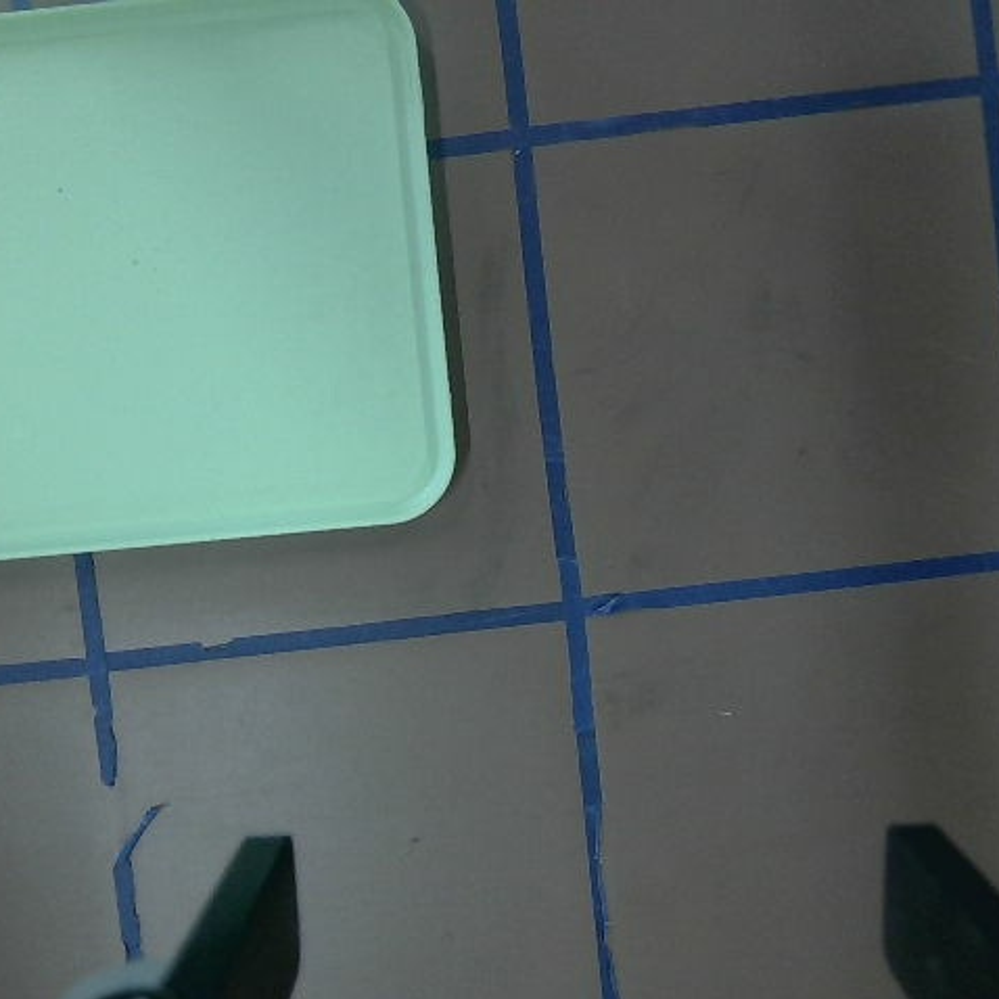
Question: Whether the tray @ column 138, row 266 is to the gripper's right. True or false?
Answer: false

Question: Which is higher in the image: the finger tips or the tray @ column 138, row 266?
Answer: the tray @ column 138, row 266

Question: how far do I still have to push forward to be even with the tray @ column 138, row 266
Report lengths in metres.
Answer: 0.341m

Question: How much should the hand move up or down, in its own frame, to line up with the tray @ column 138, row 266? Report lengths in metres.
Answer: up by 0.142m

